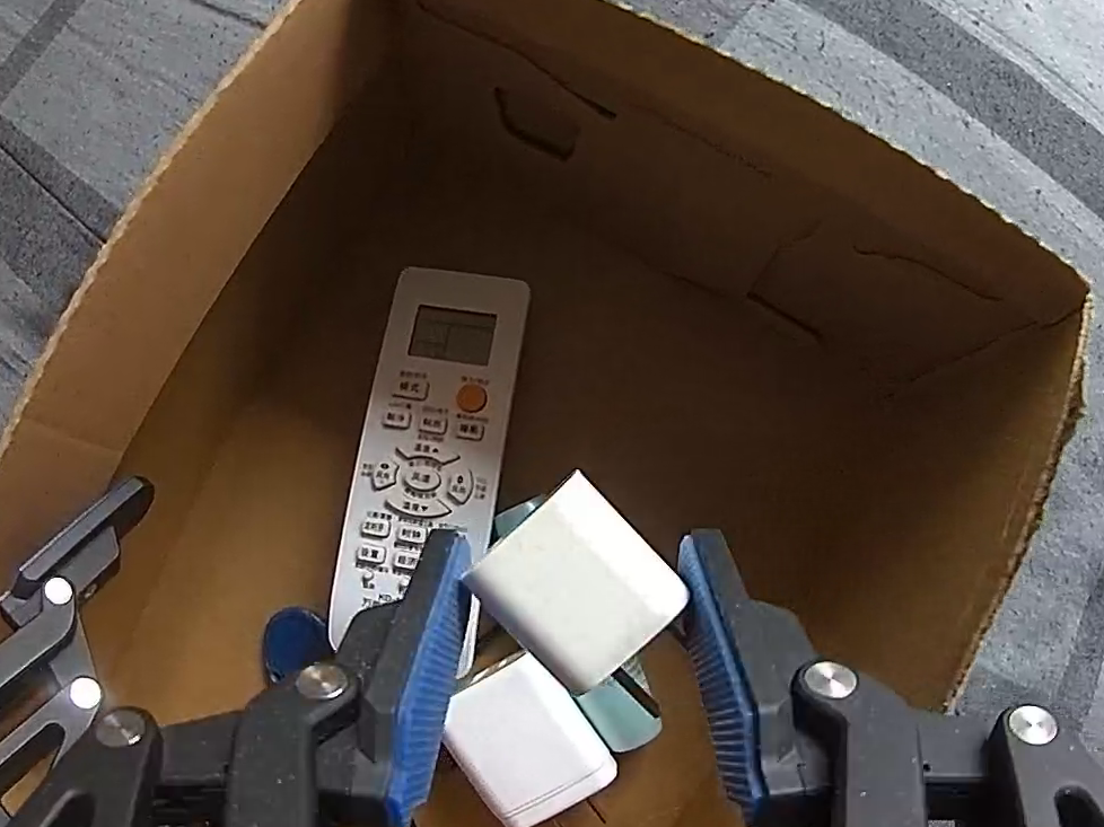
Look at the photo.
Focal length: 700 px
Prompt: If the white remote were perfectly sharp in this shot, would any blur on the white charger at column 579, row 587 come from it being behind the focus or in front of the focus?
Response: In front of the focus.

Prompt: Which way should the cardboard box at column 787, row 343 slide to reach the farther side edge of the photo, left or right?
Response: Left.

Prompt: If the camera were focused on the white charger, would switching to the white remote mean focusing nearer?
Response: No.

